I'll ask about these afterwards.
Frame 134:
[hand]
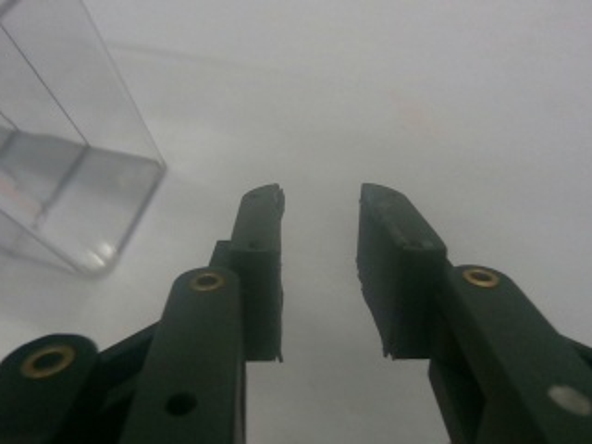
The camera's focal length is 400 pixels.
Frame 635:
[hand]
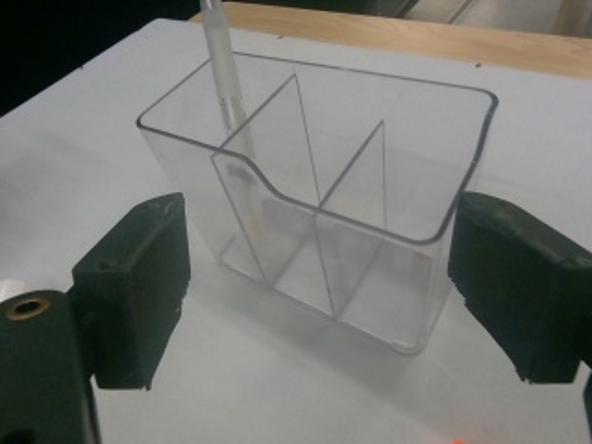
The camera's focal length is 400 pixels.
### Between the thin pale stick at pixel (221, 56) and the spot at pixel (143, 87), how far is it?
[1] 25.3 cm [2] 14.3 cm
1

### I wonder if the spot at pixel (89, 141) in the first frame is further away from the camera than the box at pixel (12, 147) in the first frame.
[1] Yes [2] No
1

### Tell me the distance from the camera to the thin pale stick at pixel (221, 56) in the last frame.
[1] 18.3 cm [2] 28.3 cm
1

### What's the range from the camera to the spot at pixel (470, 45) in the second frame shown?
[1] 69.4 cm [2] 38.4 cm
2

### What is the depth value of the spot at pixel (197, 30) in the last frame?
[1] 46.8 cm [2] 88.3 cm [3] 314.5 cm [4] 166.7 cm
1

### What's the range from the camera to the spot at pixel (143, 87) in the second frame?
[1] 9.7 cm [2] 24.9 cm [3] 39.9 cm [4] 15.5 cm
3

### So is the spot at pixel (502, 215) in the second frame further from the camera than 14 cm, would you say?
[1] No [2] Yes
1

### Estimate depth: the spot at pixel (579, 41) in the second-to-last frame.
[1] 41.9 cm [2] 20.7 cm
2

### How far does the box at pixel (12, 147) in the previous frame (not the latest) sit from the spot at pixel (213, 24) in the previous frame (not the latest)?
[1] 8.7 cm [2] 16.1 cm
2

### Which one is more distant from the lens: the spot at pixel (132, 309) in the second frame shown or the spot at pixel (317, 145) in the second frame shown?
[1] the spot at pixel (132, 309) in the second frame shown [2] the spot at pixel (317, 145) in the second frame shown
2

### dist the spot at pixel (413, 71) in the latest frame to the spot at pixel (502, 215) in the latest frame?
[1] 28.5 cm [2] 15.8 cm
1

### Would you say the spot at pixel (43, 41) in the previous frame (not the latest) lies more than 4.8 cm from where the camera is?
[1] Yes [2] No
1

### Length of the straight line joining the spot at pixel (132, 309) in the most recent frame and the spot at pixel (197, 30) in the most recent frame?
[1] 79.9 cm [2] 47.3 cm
2

